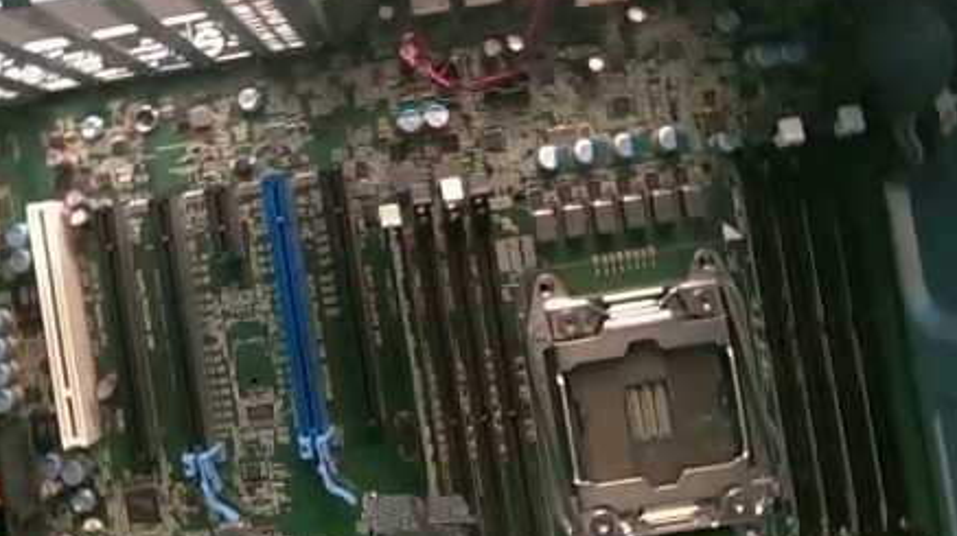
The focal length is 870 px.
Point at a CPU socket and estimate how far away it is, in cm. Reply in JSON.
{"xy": [649, 412], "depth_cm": 30.1}
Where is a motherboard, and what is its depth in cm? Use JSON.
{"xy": [570, 311], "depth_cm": 29.9}
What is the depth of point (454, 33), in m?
0.308
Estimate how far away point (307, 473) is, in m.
0.309
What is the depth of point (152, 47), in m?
0.267
